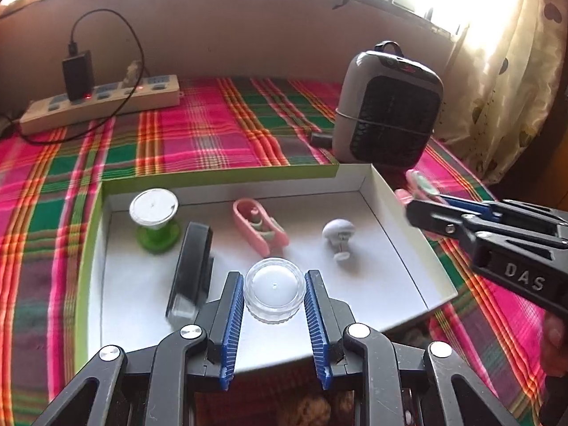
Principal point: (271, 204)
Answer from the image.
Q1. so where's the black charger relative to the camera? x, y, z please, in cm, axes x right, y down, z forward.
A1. (-27.0, -18.4, 27.2)

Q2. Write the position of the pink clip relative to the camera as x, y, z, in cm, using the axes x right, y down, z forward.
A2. (-1.0, 1.3, 20.3)

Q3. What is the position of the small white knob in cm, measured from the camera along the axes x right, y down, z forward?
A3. (5.0, 2.0, 20.2)

